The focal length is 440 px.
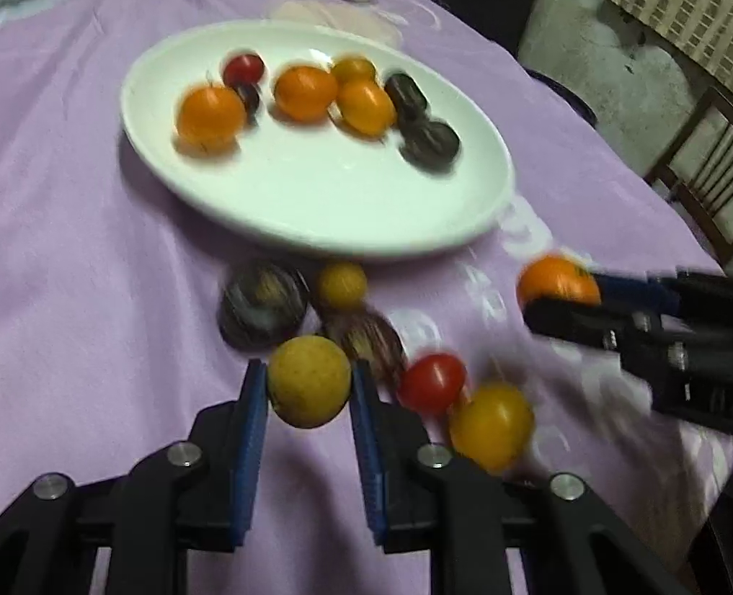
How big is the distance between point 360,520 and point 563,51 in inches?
71.22

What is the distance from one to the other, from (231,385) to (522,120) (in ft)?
1.25

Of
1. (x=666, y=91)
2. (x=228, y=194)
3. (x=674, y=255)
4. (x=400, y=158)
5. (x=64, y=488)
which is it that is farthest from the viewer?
(x=666, y=91)

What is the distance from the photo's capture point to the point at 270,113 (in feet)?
0.92

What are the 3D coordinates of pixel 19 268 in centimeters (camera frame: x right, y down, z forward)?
(-16.2, -1.0, 16.2)

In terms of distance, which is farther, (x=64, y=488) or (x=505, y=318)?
(x=505, y=318)

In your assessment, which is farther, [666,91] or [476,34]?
[666,91]

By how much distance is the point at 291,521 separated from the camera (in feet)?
0.48

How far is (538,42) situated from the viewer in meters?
1.49

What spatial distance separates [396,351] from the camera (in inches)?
7.40

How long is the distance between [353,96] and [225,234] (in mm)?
134

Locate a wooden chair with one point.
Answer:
[718, 169]

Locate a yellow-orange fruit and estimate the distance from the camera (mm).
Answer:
(491, 425), 169 mm

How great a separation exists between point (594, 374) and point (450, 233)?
12.6 centimetres

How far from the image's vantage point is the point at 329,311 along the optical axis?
192mm

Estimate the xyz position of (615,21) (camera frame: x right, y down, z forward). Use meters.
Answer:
(0.941, -0.944, 1.179)

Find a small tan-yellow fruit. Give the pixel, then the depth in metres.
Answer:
[308, 382], 0.114 metres

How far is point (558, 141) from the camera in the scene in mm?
400

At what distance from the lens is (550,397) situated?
0.22 metres

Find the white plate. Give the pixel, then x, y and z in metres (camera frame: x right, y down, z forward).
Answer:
(350, 205), at (-0.009, -0.052, 0.250)

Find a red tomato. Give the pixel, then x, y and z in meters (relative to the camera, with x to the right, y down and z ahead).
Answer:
(431, 382), at (0.027, 0.035, 0.178)

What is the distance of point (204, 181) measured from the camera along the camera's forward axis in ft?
0.73
